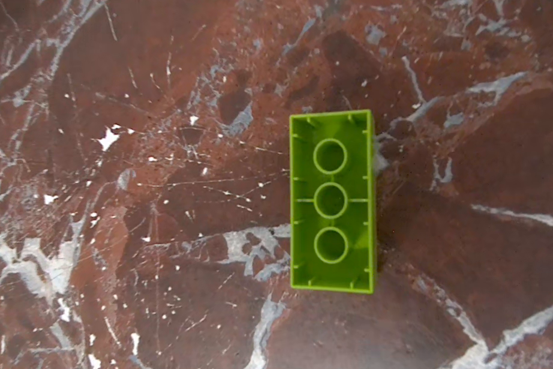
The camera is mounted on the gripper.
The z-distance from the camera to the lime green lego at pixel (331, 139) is 0.156 m.
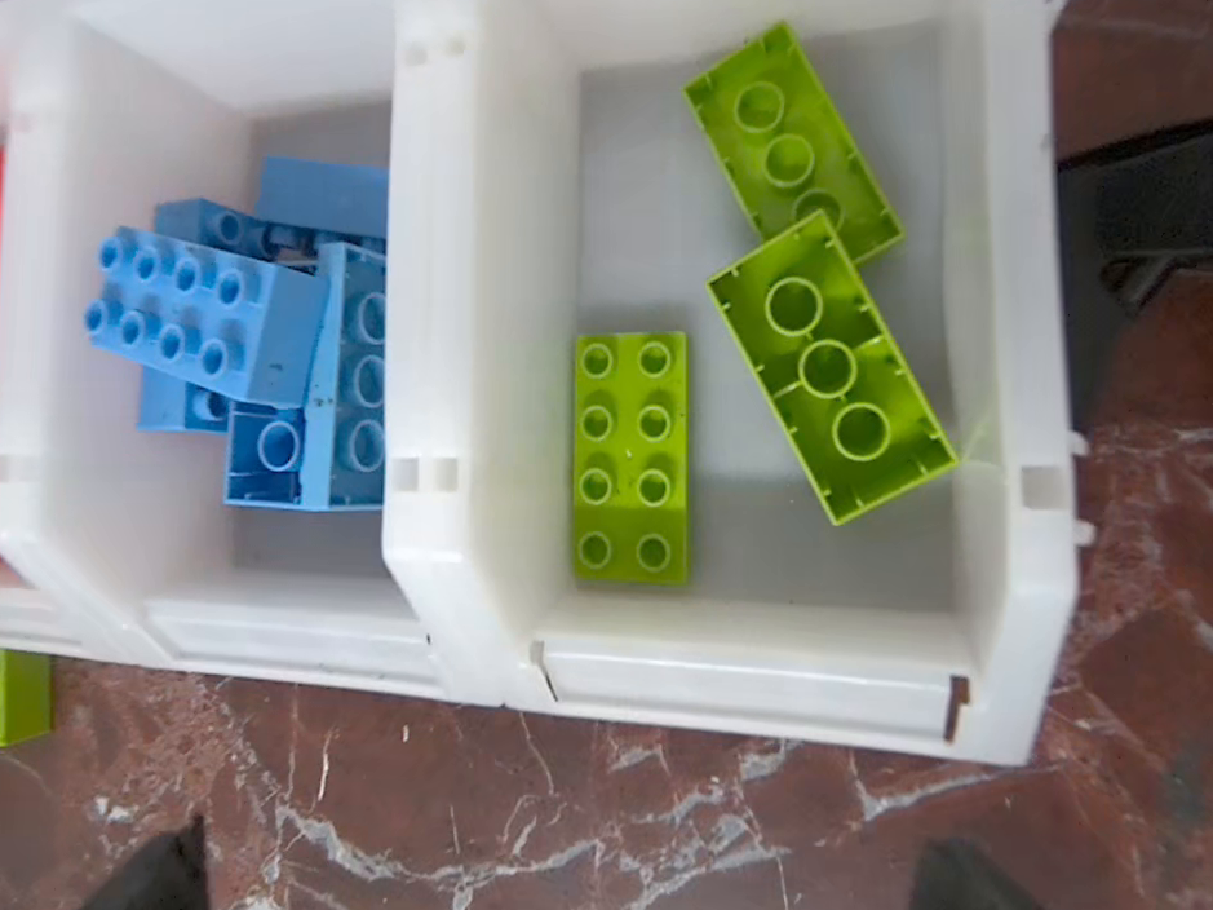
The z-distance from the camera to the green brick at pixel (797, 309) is 0.213 m.
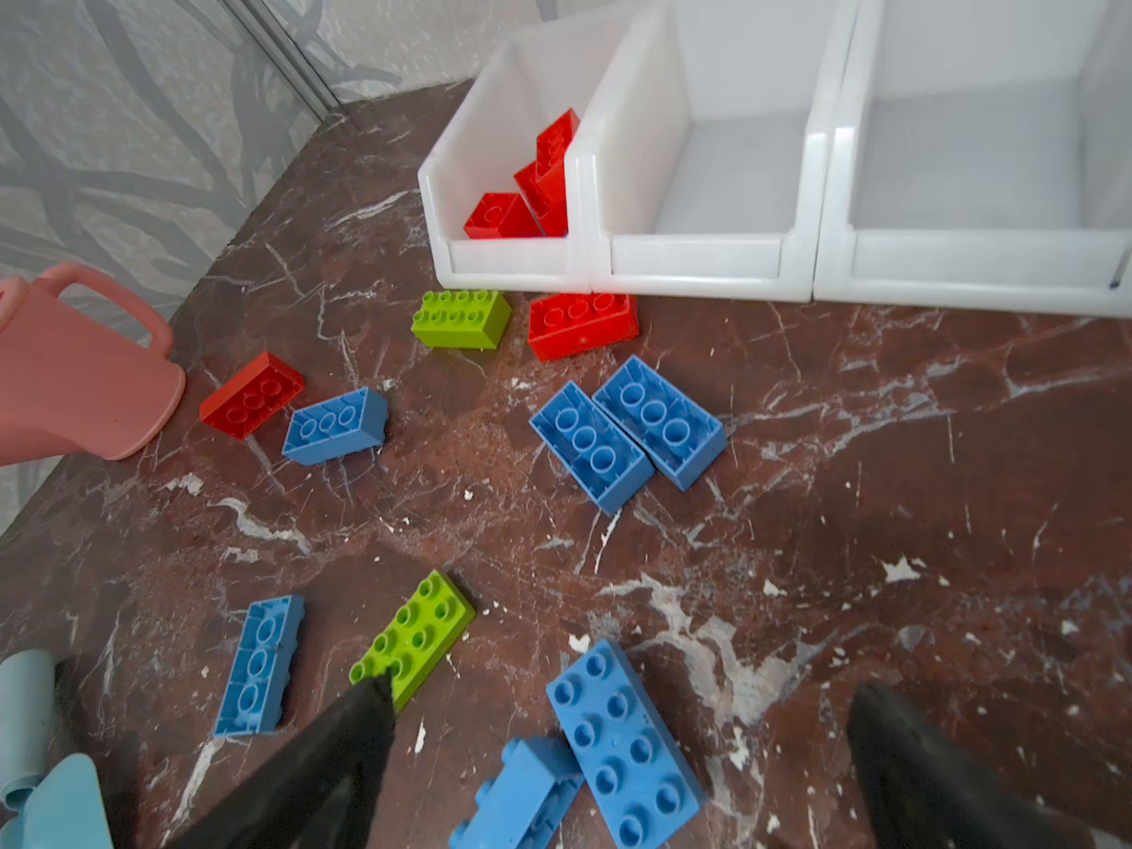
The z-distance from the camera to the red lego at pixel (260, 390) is 0.366 m.
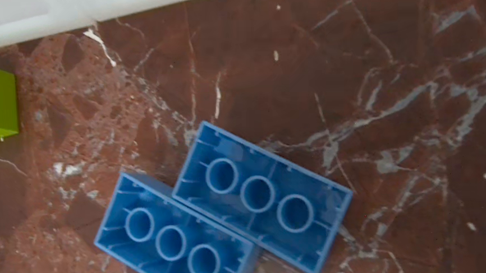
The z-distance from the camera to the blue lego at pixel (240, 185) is 0.153 m.
